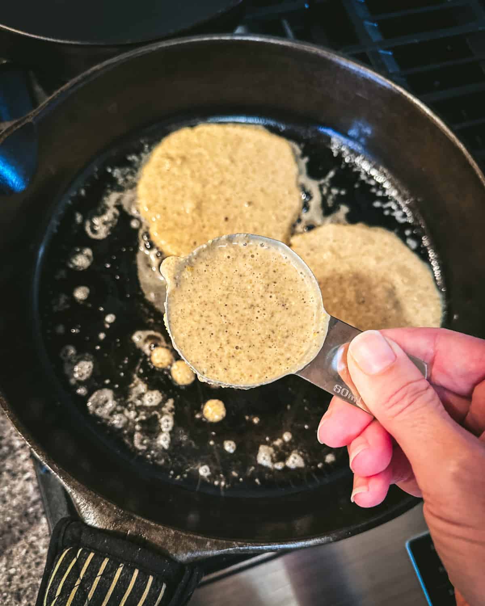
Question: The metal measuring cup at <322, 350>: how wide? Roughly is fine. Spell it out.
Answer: fifty-one millimetres

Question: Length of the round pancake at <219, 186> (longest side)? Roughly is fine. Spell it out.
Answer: eighty-three millimetres

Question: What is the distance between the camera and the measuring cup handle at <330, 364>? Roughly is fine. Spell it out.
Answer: two hundred seventy-three millimetres

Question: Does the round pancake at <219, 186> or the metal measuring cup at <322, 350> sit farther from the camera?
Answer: the round pancake

